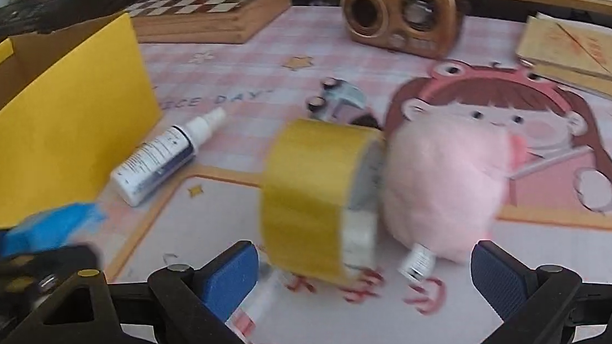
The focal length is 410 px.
Would shifting the gold tape roll to the left, in the camera's view, reduce its clearance from the pink plush toy?
A) no
B) yes
A) no
Looking at a see-through print of this image from behind, is the gold tape roll to the right or left of the pink plush toy?
A) right
B) left
A) right
